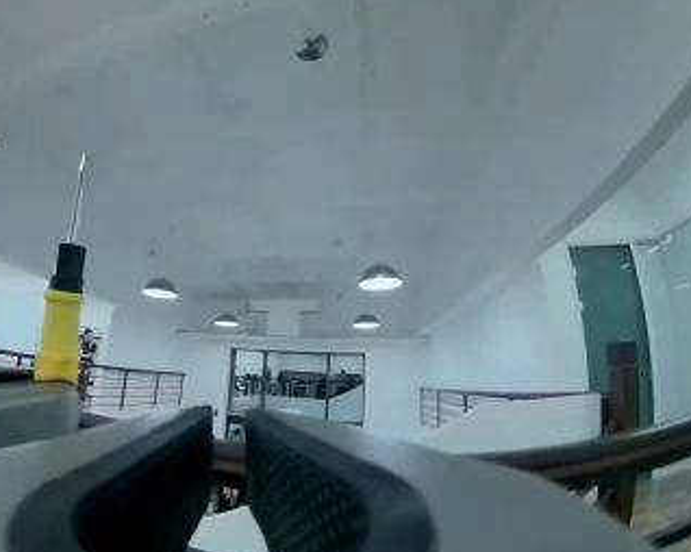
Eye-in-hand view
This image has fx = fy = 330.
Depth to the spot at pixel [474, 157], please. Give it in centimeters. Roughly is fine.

313cm.

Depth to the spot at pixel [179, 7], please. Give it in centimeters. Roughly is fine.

153cm.

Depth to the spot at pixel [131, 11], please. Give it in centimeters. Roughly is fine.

145cm.

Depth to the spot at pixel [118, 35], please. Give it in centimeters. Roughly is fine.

157cm.

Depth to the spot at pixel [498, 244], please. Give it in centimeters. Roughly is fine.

298cm.

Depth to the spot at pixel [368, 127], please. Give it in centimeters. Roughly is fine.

278cm.

